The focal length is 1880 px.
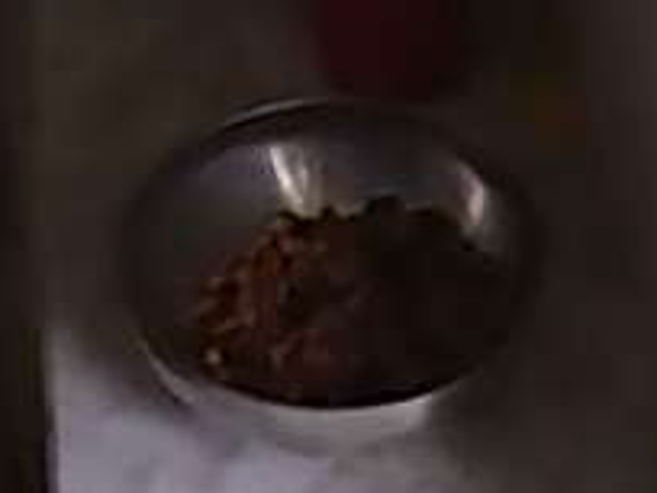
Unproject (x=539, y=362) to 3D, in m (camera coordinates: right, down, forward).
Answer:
(0.056, 0.031, 0.512)

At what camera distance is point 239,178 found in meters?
0.516

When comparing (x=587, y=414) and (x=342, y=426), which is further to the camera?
(x=587, y=414)

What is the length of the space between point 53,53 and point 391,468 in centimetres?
24.1

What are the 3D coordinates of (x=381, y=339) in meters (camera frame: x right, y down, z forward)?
(0.014, 0.024, 0.492)

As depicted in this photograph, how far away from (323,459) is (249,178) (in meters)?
0.081

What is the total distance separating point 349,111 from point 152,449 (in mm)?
107

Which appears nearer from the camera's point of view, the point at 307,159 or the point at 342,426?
the point at 342,426

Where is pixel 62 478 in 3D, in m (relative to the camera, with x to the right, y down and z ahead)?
(-0.070, 0.061, 0.489)

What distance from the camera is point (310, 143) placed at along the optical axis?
51.9 cm

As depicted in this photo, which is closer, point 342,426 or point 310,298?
point 342,426

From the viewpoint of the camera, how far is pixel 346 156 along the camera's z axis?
52.0cm

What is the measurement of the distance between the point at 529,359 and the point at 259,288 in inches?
2.96

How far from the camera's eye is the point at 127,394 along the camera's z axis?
1.668 ft

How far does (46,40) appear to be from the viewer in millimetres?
671

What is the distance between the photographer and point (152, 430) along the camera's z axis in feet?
1.644

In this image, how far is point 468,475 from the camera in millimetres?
492

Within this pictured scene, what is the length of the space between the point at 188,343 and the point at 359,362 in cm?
4.6

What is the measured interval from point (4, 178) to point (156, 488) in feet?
2.842

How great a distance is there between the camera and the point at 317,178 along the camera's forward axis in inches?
20.43

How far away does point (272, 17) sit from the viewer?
64.3cm
